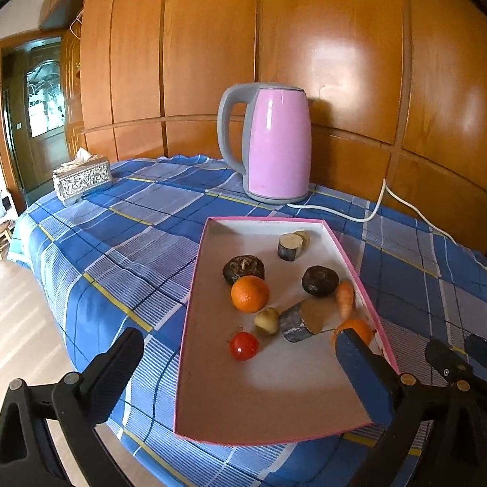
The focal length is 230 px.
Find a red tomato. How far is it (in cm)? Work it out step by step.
Location: (244, 344)
Endpoints: (229, 346), (258, 346)
Apparent size = 258 − 229 = 29 px
Physical size ≈ 2.5 cm
Distance = focal length × physical size / apparent size = 230 × 2.5 / 29 = 19.8 cm
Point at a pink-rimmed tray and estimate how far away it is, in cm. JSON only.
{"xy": [293, 393], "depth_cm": 17.0}
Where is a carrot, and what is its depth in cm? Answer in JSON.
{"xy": [344, 293], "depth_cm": 23.8}
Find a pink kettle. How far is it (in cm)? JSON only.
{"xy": [277, 129], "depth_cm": 36.2}
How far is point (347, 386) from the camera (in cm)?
17.0
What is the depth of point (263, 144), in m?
0.384
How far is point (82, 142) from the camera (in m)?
1.041
